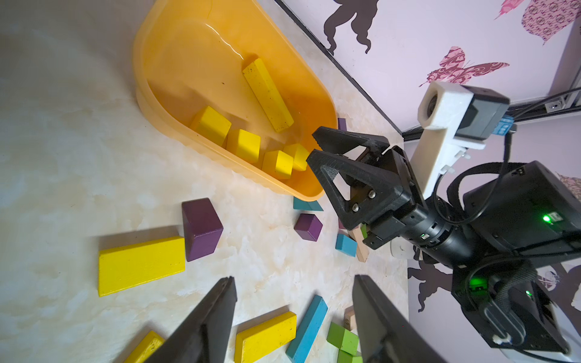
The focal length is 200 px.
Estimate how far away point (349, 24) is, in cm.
42.4
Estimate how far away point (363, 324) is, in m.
0.084
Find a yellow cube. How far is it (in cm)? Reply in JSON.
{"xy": [210, 124], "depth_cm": 20.4}
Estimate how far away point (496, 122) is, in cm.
14.4
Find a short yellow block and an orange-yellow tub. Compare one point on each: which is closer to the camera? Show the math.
Short yellow block: at (132, 265), depth: about 16.5 cm
Orange-yellow tub: at (200, 39), depth: about 23.1 cm
Depths: 16.5 < 23.1
Closer to the camera: short yellow block
